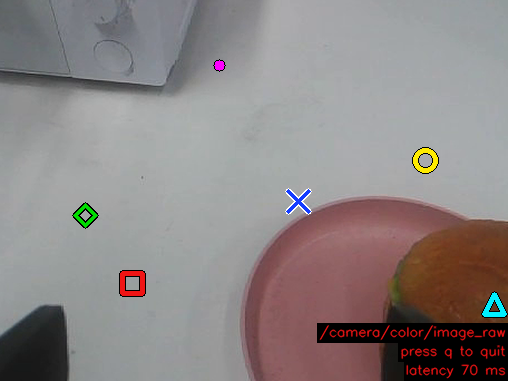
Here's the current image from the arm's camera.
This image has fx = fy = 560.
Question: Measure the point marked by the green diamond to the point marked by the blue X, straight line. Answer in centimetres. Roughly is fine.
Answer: 17

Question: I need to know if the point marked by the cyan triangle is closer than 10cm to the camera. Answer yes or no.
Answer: no

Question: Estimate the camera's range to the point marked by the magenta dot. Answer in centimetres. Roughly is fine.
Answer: 58

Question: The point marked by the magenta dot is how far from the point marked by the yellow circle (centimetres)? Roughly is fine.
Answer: 23

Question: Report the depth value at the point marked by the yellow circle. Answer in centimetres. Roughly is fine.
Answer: 49

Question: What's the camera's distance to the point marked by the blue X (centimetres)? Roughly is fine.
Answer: 46

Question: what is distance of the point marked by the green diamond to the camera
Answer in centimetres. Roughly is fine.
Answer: 44

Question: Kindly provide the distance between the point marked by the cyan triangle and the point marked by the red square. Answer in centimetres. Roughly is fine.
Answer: 24

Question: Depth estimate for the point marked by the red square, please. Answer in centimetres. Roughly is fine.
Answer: 40

